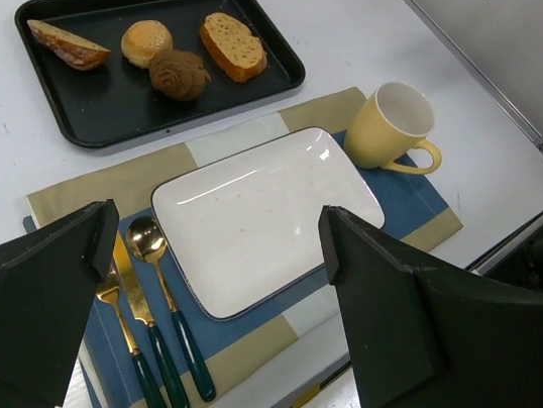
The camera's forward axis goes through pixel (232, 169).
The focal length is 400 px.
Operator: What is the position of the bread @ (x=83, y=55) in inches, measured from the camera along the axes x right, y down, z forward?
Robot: (-7.0, -5.3, 18.4)
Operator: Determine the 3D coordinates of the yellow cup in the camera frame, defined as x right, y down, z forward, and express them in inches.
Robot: (6.9, -1.3, 18.5)
